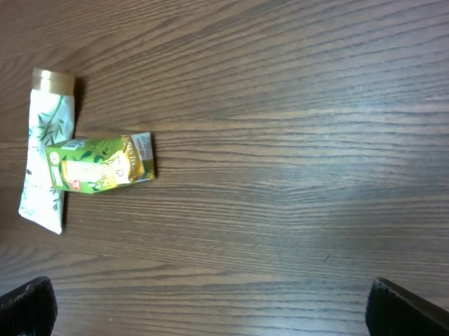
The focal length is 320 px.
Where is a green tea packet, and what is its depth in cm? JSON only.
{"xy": [96, 165], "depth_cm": 35.4}
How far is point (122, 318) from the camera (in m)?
0.41
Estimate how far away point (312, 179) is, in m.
0.31
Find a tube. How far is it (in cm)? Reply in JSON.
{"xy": [51, 112], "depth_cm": 40.1}
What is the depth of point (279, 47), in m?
0.32
